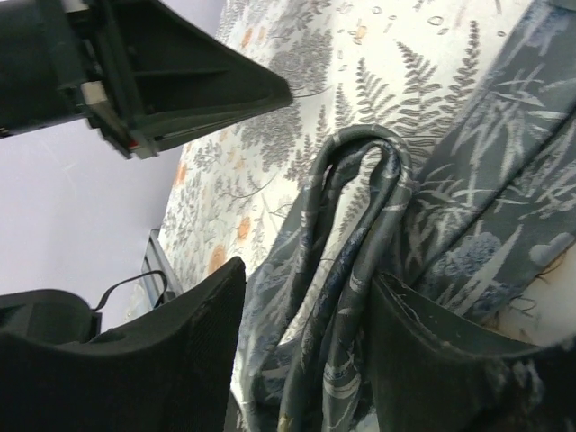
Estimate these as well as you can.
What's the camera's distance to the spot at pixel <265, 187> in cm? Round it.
Maybe 29 cm.
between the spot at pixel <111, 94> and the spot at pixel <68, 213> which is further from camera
It would be the spot at pixel <68, 213>.
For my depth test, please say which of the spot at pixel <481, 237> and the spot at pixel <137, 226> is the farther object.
I'd go with the spot at pixel <137, 226>.
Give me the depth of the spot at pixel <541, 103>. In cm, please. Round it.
Depth: 11 cm.
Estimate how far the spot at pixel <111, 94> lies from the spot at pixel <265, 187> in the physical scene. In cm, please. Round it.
Somewhere around 13 cm.
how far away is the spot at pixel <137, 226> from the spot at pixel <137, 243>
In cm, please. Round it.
They're about 3 cm apart.
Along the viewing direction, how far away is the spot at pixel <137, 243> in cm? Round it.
61 cm, roughly.
